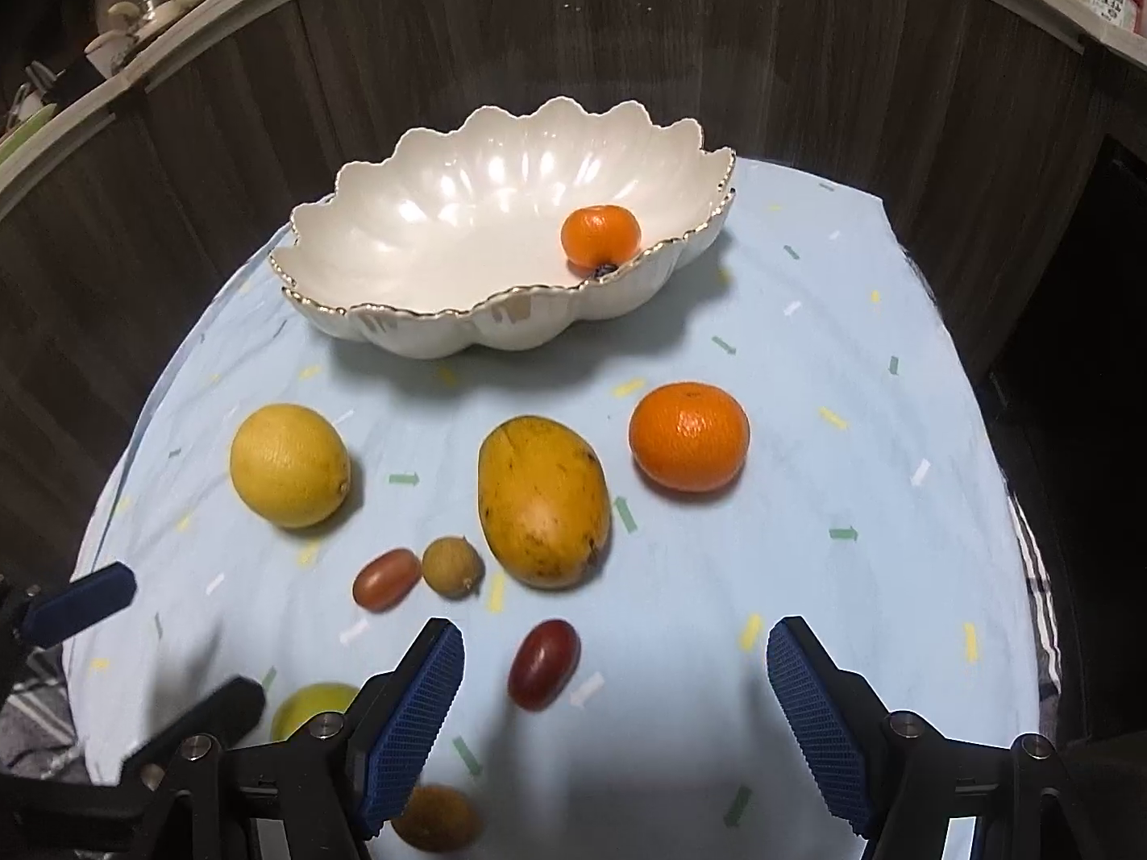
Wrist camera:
**If a robot that mixes up left and right were told to grab the one on the left in this view, which of the lemon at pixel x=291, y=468 or the small orange at pixel x=689, y=432 would it grab?**
the small orange

**When the small orange at pixel x=689, y=432 and the lemon are slid together sideways, which edge of the small orange at pixel x=689, y=432 makes contact, left or right?**
left

